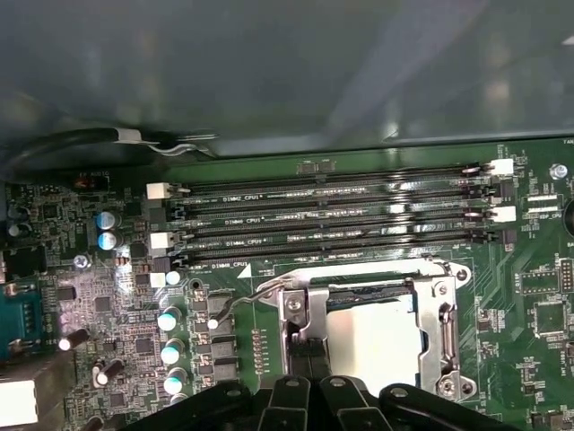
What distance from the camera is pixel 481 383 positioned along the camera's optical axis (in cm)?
17.3

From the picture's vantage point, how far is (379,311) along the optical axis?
161 millimetres

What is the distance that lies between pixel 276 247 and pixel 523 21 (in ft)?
0.403

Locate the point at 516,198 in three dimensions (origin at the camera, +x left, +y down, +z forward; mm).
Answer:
(-112, -10, 172)

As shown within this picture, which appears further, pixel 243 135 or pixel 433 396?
pixel 243 135

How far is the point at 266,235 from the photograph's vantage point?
0.538 feet

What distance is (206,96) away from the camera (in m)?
0.092

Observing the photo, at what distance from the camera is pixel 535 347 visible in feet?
0.573

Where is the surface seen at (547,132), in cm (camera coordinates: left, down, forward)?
(-12.4, -4.1, 16.6)

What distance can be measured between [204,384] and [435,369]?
0.108 metres

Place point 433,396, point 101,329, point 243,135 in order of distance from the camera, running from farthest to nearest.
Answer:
1. point 101,329
2. point 243,135
3. point 433,396

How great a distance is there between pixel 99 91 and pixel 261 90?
3.8cm

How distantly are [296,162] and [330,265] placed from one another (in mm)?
50

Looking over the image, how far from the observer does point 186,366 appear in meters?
0.164

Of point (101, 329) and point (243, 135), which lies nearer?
point (243, 135)

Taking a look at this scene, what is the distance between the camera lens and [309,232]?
16.5 cm

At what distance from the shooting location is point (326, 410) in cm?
9.8
